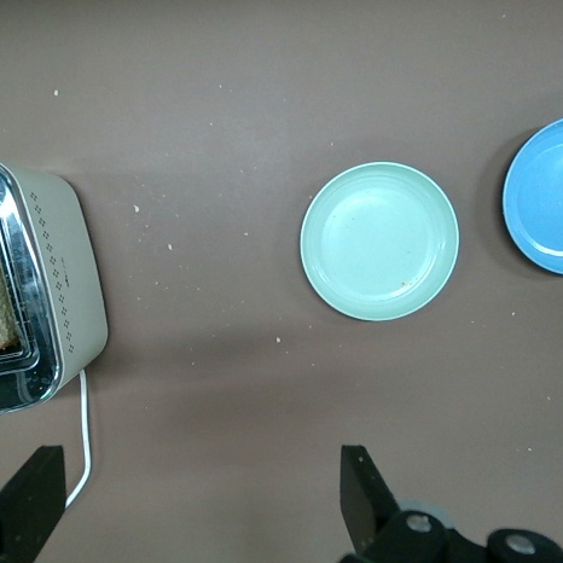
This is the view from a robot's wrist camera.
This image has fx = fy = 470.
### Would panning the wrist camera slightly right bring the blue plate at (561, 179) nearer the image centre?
yes

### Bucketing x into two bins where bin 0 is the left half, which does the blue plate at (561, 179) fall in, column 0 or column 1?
column 1

